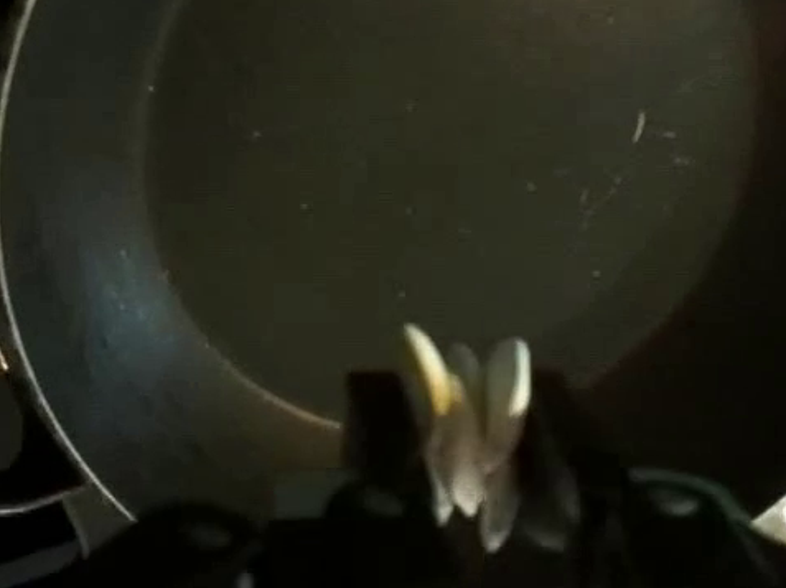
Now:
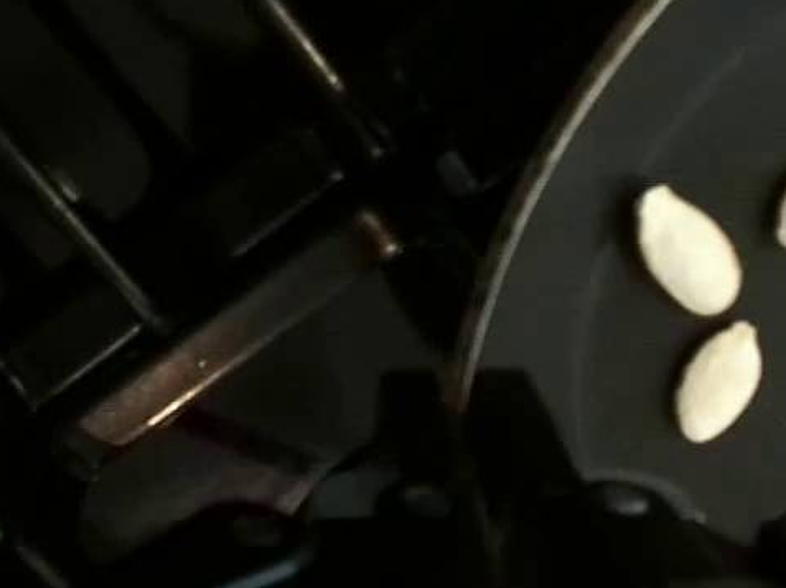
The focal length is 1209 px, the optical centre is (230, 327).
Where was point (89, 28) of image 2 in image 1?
out of view
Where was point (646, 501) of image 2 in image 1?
on the gripper
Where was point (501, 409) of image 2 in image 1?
on the gripper
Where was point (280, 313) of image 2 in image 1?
out of view
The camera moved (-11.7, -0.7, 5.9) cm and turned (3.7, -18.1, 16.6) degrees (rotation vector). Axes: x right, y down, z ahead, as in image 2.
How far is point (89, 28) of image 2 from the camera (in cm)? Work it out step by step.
Match in image 1: out of view, so can't triangulate
Depth: about 22.9 cm
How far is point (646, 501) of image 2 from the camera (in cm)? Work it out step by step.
Match in image 1: it moves with the camera, so can't triangulate
Depth: about 12.8 cm
